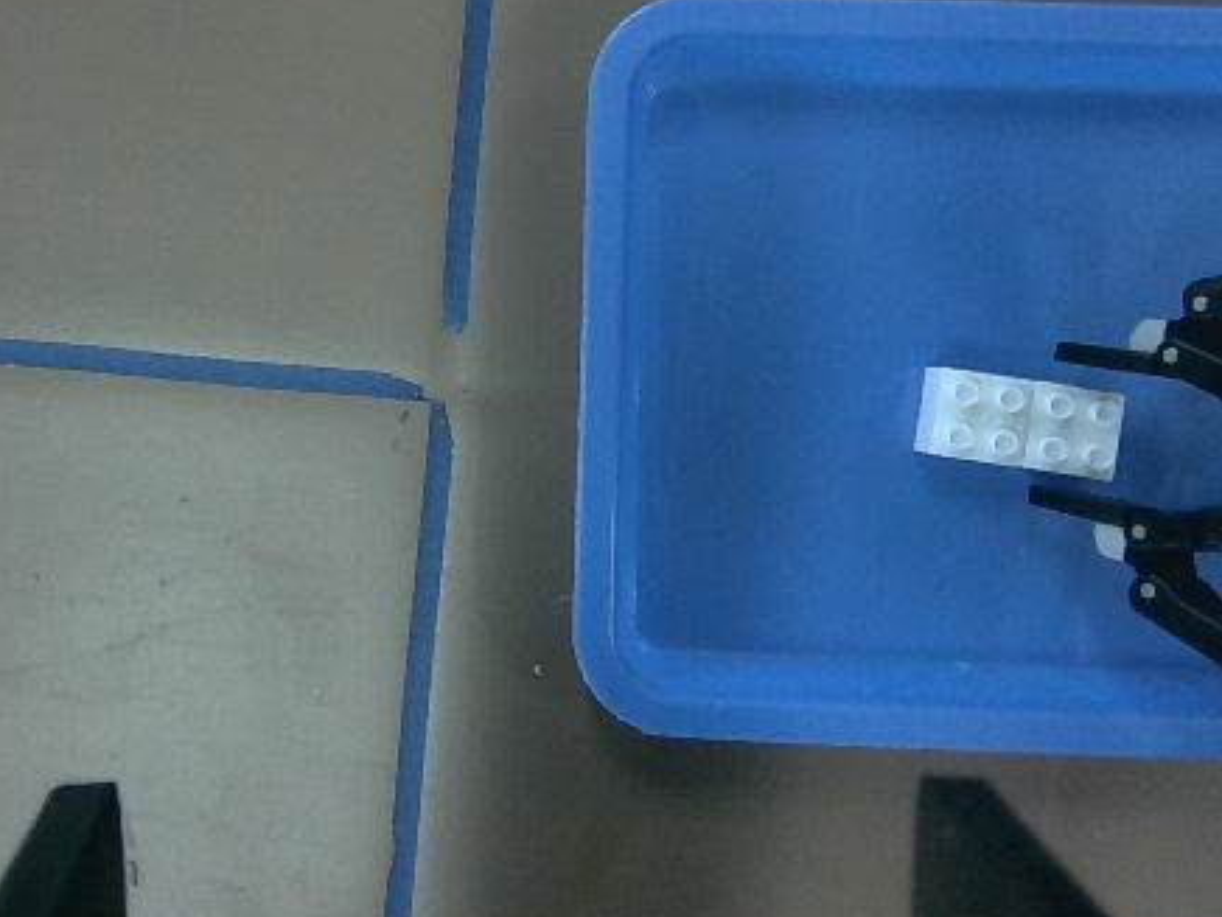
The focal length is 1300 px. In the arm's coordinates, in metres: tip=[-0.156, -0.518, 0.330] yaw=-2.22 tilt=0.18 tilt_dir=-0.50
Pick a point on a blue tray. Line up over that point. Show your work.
Blue tray: pixel (850, 194)
Where the gripper would land: (492, 538)
Offset right in the image ≈ 0.139 m
Offset up in the image ≈ 0.127 m
Image right, in the arm's axes = (cos(yaw), sin(yaw)) = (cos(-2.22), sin(-2.22)) = (-0.605, -0.797)
Image up, in the arm's axes = (-sin(yaw), cos(yaw)) = (0.797, -0.605)
Move = offset right × image right + offset up × image up = 0.139 × (-0.605, -0.797) + 0.127 × (0.797, -0.605) = (0.017, -0.188) m
Target = tip + move = (-0.156, -0.518) + (0.017, -0.188) = (-0.139, -0.706) m
Distance to move = √(0.017² + (-0.188)²) = 0.189 m
Already lined up (within 0.02 m)? 0.189 ≥ 0.02, so no
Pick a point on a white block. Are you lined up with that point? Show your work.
White block: pixel (982, 419)
Where the gripper would land: (492, 538)
Offset right in the image ≈ 0.178 m
Offset up in the image ≈ 0.041 m
Image right, in the arm's axes = (cos(yaw), sin(yaw)) = (cos(-2.22), sin(-2.22)) = (-0.605, -0.797)
Image up, in the arm's axes = (-sin(yaw), cos(yaw)) = (0.797, -0.605)
Move = offset right × image right + offset up × image up = 0.178 × (-0.605, -0.797) + 0.041 × (0.797, -0.605) = (-0.075, -0.167) m
Target = tip + move = (-0.156, -0.518) + (-0.075, -0.167) = (-0.231, -0.685) m
Distance to move = √((-0.075)² + (-0.167)²) = 0.183 m
Lined up (within 0.02 m)? 0.183 ≥ 0.02, so no
